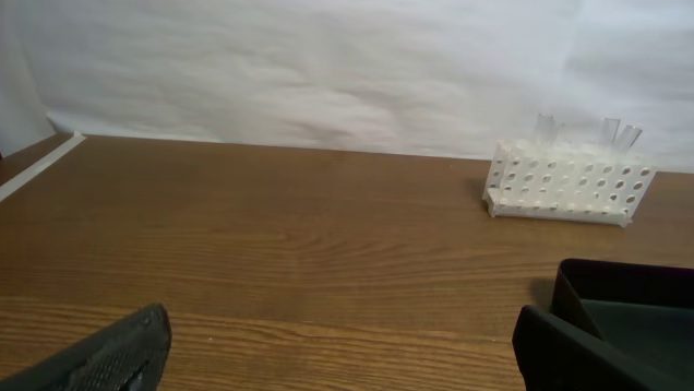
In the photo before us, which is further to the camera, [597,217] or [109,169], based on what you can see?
[109,169]

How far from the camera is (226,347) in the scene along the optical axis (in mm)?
280

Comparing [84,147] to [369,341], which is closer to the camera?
[369,341]

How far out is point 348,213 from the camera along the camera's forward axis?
45.9 cm

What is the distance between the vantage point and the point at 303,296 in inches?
13.12

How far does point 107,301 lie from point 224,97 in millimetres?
375

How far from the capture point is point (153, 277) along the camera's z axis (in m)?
0.342

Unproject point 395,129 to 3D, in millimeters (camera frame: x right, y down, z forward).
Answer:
(82, -112, 606)

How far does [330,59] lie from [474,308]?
41.2cm

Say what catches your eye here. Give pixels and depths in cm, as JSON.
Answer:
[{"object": "white wall", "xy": [324, 64], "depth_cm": 55.5}, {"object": "rack", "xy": [569, 181], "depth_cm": 44.6}]

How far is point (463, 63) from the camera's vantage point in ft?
1.806

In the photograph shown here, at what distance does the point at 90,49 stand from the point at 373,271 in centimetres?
56.9

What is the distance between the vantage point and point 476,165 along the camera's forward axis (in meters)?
0.609

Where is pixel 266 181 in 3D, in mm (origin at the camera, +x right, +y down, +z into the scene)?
(-119, -20, 522)

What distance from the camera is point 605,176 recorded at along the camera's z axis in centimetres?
43.7

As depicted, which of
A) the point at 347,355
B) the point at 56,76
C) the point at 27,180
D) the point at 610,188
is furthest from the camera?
the point at 56,76

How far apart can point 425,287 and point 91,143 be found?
2.013 ft

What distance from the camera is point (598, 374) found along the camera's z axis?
2.58 inches
